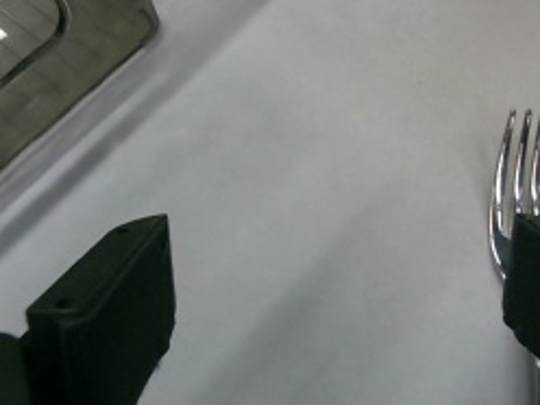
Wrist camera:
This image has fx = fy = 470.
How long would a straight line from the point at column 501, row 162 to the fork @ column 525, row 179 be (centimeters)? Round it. Approximately 1 cm.
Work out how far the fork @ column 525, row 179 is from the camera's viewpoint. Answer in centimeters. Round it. Approximately 16 cm.
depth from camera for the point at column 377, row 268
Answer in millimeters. Approximately 155 mm.
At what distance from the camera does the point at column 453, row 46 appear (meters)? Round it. Approximately 0.19 m.
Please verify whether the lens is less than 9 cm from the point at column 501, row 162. No.
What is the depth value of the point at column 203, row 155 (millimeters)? Approximately 176 mm.
